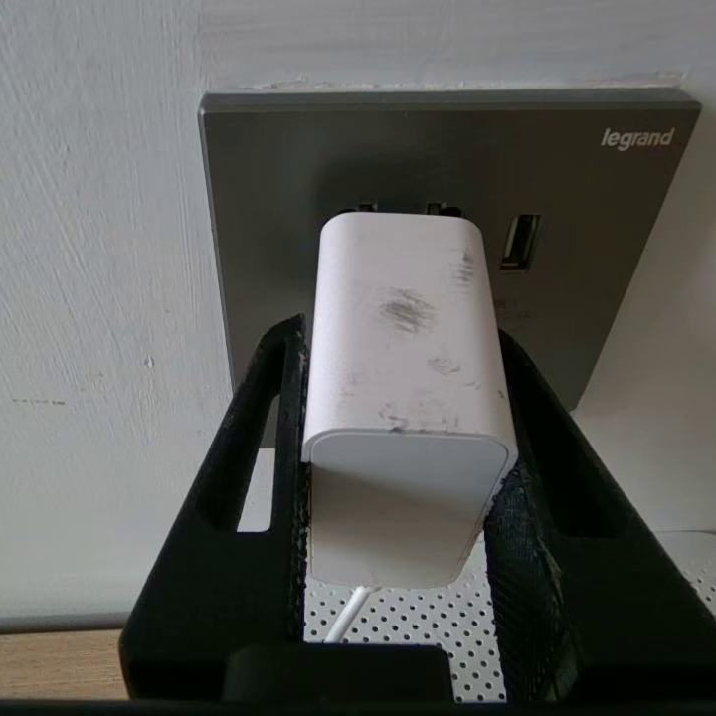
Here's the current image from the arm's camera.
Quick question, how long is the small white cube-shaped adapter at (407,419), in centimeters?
~6.5 centimeters
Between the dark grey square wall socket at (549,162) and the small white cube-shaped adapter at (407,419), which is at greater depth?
The dark grey square wall socket
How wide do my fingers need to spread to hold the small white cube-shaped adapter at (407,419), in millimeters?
~28 millimeters
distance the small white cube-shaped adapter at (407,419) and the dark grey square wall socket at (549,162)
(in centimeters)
~6.2 centimeters
